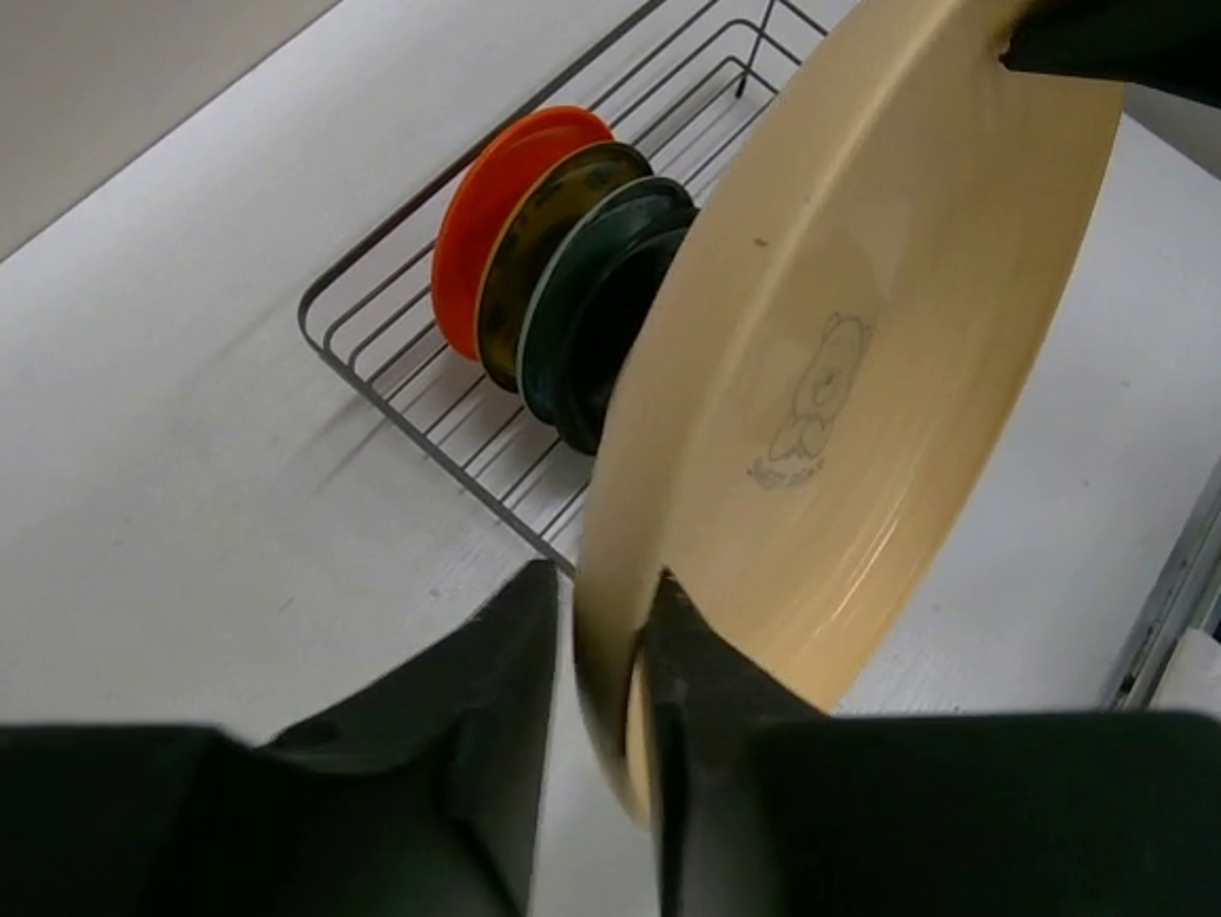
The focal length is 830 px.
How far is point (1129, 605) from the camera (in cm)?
54.6
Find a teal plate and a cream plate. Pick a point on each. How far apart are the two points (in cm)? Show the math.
Teal plate: pixel (643, 201), depth ≈ 42.3 cm
Cream plate: pixel (831, 362), depth ≈ 18.8 cm
Gap in the image plane ≈ 12.4 cm
Depth gap = 42.3 − 18.8 = 23.5 cm
Total distance = √(gap in the image plane² + depth gap²) = √(12.4² + 23.5²) = 26.6 cm
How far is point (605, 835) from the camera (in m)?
0.455
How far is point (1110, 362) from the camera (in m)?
0.600
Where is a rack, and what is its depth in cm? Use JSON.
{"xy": [689, 70], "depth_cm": 61.5}
